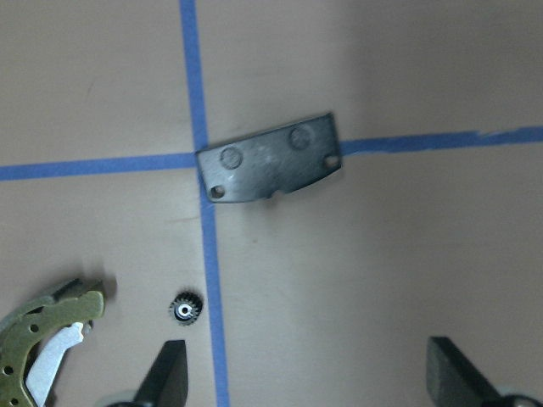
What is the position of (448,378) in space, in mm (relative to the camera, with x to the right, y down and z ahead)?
(51, 52, 118)

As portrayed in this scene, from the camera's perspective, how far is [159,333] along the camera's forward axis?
11.51 inches

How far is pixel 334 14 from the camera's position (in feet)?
0.818

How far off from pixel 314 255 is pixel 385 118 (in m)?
0.106

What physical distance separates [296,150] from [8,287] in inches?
9.60

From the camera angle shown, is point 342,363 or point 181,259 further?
point 342,363

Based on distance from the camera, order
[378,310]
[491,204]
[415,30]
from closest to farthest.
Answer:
[415,30] → [491,204] → [378,310]

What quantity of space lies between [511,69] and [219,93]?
0.620 feet

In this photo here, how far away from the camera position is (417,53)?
25.3cm

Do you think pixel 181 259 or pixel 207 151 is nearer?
pixel 207 151

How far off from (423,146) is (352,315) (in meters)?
0.132

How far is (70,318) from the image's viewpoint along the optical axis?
25.7 cm

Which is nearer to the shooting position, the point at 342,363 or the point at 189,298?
the point at 189,298

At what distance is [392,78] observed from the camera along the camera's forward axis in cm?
25.7

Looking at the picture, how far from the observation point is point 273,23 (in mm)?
252

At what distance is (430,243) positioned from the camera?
27.9 cm

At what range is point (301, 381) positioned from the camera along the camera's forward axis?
0.302 meters

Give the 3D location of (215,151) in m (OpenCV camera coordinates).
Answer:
(-0.040, -0.035, 0.253)

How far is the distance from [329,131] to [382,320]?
0.481 feet

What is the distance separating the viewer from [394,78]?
25.7 cm

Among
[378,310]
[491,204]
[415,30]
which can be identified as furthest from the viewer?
[378,310]

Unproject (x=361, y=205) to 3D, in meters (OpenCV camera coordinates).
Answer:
(0.058, 0.000, 0.275)

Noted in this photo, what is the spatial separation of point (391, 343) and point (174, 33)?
267 millimetres
